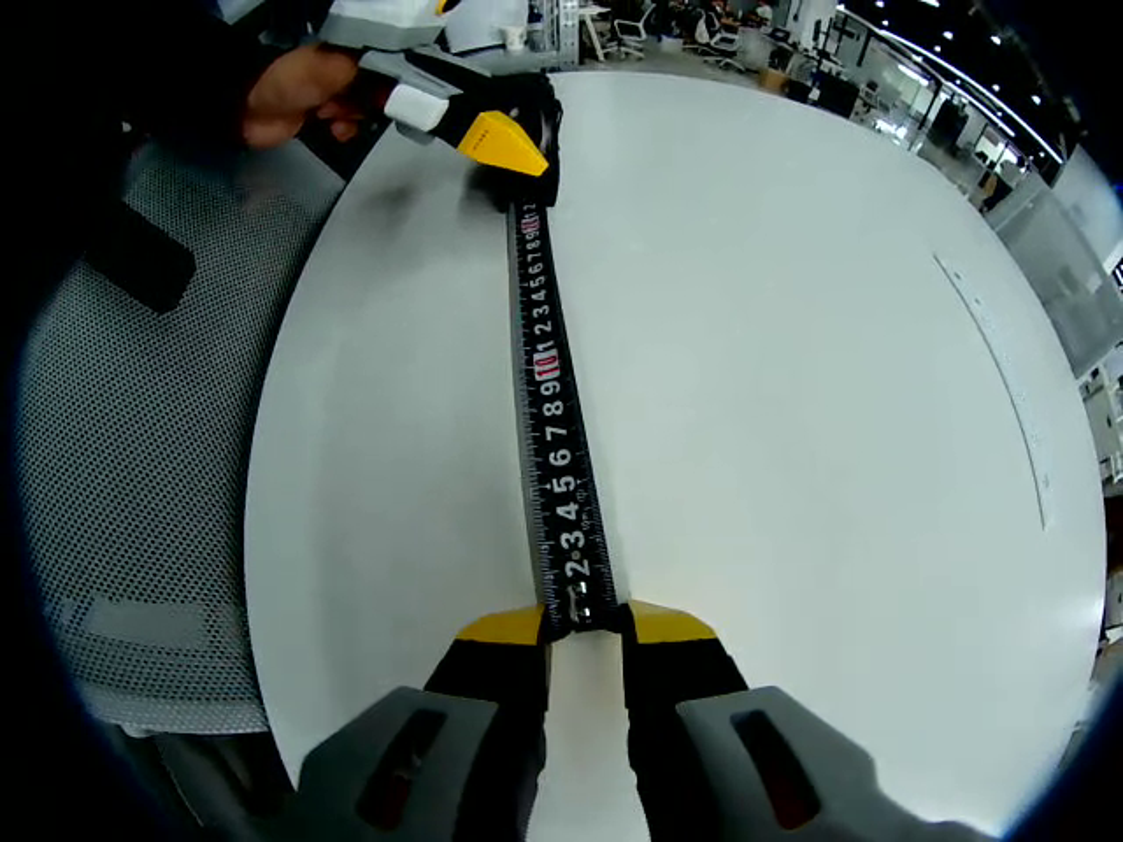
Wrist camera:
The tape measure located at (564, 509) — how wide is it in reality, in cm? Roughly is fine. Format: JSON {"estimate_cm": 2}
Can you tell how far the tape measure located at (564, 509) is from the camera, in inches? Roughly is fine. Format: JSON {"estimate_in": 5}
